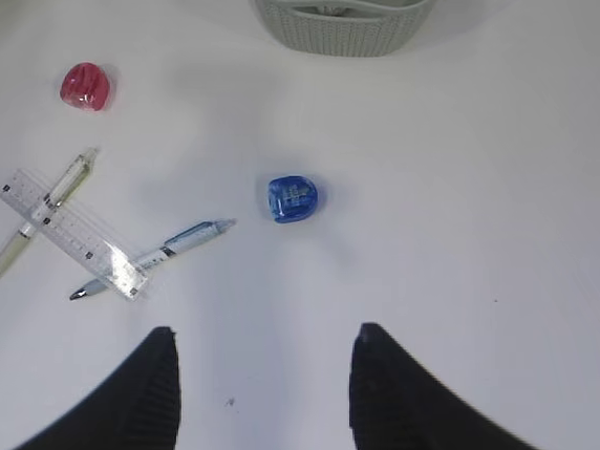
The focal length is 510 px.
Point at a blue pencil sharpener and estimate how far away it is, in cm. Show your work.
Position in the image: (291, 198)
Endpoints: (268, 199), (318, 199)
Apparent span = 318 − 268 = 50 px
Actual span ≈ 4.1 cm
Depth = focal length × actual span / apparent span = 510 × 4.1 / 50 = 41.8 cm
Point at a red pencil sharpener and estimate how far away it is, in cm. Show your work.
Position in the image: (85, 84)
Endpoints: (80, 108), (95, 64)
Apparent span = √((95 − 80)² + (108 − 64)²) = 46 px
Actual span ≈ 4.1 cm
Depth = focal length × actual span / apparent span = 510 × 4.1 / 46 = 45.5 cm
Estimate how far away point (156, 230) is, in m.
0.446
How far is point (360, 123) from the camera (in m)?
0.445
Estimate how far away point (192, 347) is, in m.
0.423
